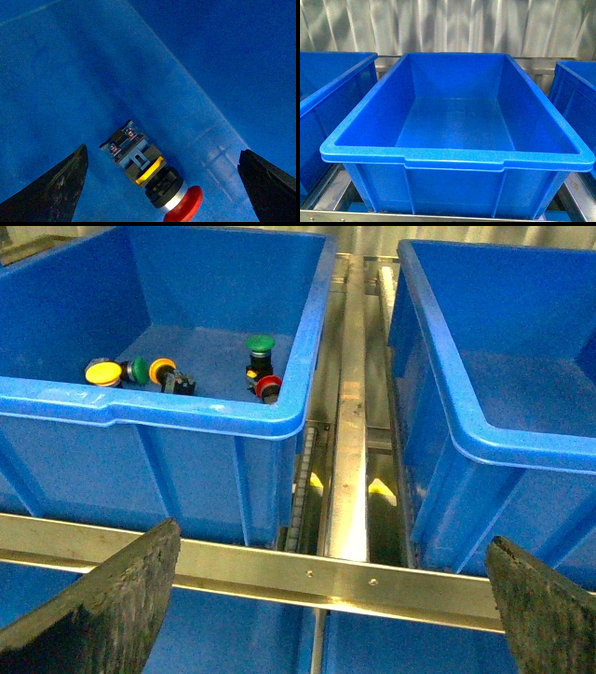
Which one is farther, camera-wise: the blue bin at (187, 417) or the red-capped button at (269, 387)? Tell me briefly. The red-capped button is further away.
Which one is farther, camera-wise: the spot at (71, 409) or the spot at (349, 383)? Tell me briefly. The spot at (349, 383) is further away.
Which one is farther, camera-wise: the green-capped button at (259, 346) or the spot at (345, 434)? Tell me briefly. The green-capped button at (259, 346) is further away.
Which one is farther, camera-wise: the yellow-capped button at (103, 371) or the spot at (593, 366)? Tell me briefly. The spot at (593, 366) is further away.
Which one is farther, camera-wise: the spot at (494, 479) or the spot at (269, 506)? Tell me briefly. The spot at (269, 506) is further away.
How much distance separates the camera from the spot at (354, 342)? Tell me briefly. The spot at (354, 342) sits about 53.8 centimeters away.
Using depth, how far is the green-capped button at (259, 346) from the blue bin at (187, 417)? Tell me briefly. About 34.9 centimeters apart.
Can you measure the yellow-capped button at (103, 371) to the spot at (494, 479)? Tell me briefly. Somewhere around 46.5 centimeters.
